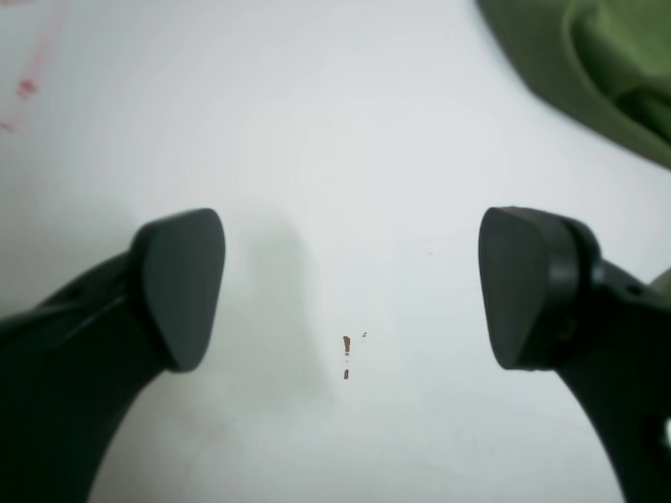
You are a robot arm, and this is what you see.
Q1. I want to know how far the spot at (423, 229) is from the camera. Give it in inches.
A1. Roughly 9.8 in.

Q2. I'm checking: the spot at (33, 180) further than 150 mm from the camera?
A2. yes

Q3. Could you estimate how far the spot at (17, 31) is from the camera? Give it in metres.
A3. It's roughly 0.349 m from the lens.

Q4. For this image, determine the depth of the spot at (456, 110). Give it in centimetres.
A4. 28.7 cm, roughly.

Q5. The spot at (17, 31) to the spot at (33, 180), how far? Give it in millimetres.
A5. roughly 174 mm

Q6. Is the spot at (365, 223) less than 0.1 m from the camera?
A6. no

